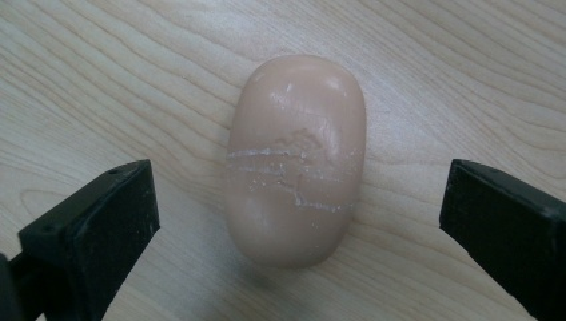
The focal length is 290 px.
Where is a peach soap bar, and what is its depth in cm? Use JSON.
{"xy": [297, 161], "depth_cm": 11.5}
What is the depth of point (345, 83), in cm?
11.7
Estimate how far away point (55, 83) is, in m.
0.14
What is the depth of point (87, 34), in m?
0.14
